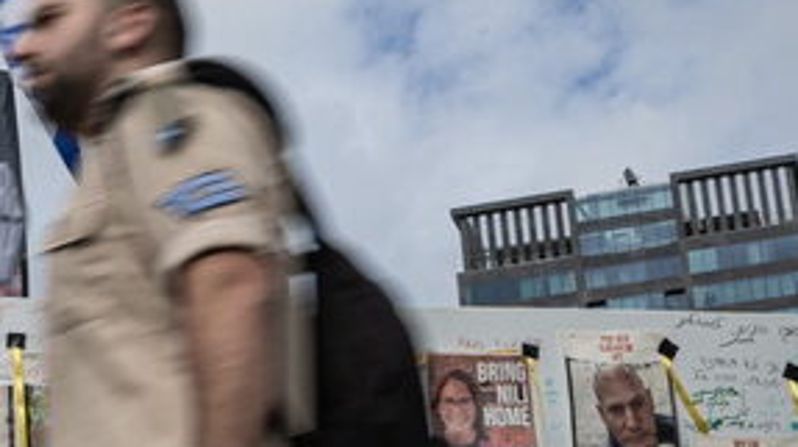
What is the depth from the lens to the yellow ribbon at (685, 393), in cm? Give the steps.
Edges: (662, 342), (704, 433)
Physical size across the view ≈ 34.8 cm
Apparent size = √((704 − 662)² + (433 − 342)²) = 100 px
Focal length ≈ 1880 px
Distance = focal length × physical size / apparent size = 1880 × 34.8 / 100 = 654.2 cm
